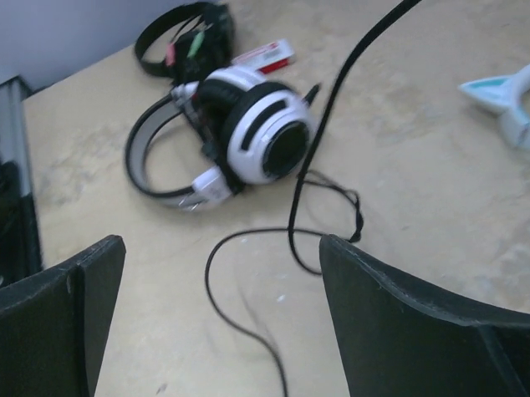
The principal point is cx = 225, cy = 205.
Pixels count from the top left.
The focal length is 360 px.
> What is the camera-relative position of the white-and-black headphones, in inches, with the axes x right, y down, z forward?
0.8, -3.3, 13.1
> Estimate the offset from the camera to the black headset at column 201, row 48 in inches, expressed along x right, y down, z forward.
-1.2, -7.8, 18.0
